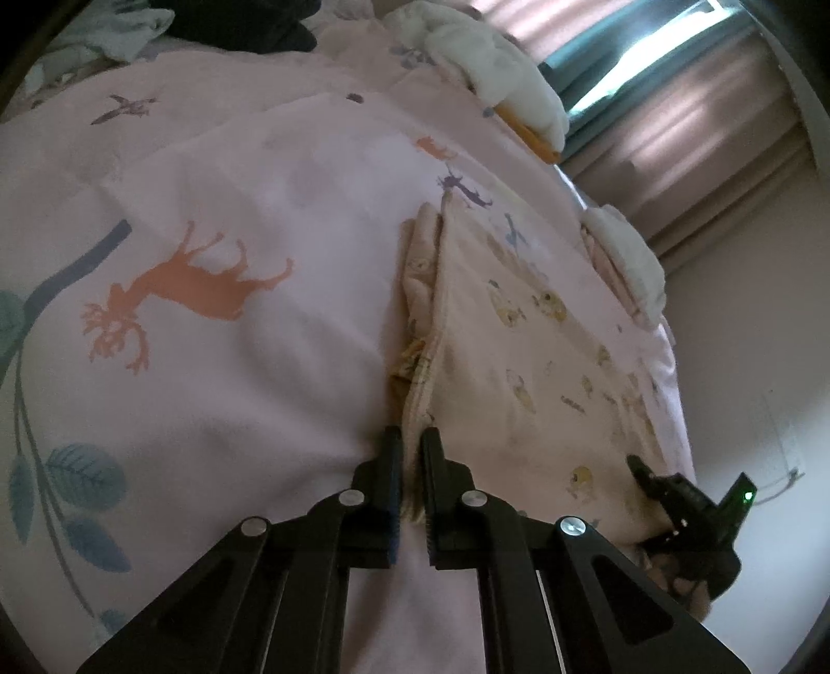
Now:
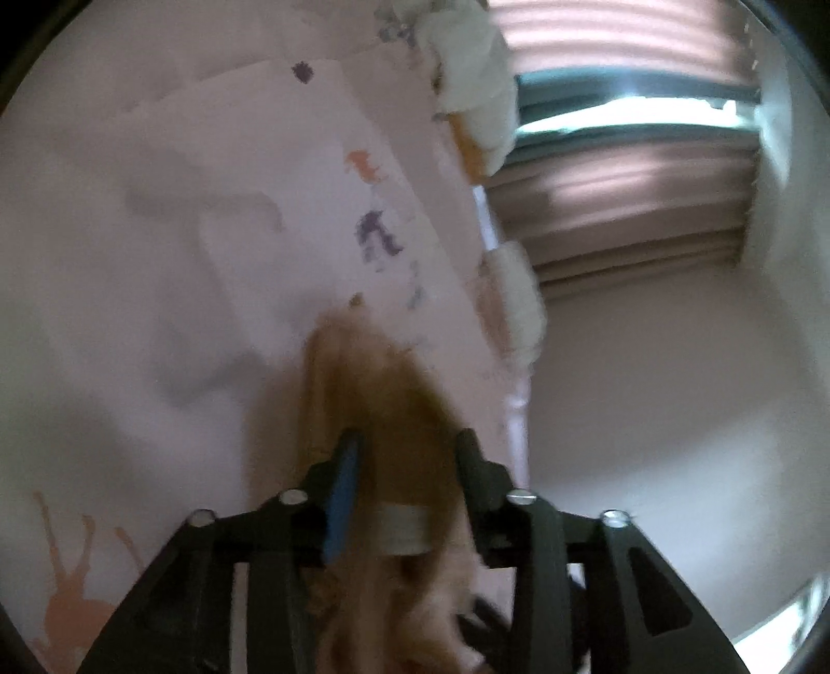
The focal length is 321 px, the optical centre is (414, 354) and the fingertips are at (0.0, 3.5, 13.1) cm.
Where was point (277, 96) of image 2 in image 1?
[345, 111]
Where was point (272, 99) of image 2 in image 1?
[342, 112]
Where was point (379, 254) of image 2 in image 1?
[468, 204]
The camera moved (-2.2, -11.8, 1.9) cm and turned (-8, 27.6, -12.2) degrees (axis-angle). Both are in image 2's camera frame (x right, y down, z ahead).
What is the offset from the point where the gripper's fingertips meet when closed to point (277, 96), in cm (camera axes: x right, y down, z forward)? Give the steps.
Match in image 1: (345, 111)
Lens distortion: too large to triangulate
Depth by eye ≈ 13.0 cm
Right of the camera ≈ -8.1 cm
Down from the camera ≈ -15.2 cm
From the fingertips = (right, down, depth) - fingertips = (-8.1, -15.2, 13.0) - (0.0, 3.5, 13.1) = (-8.1, -18.7, -0.1) cm
Is that point where the fingertips would close? no
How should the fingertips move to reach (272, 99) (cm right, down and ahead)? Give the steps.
Match in image 1: (342, 112)
Lens distortion: too large to triangulate
Depth by eye ≈ 12.5 cm
Right of the camera ≈ -8.1 cm
Down from the camera ≈ -14.5 cm
From the fingertips = (right, down, depth) - fingertips = (-8.1, -14.5, 12.5) - (0.0, 3.5, 13.1) = (-8.1, -18.0, -0.6) cm
Is that point where the fingertips would close? no
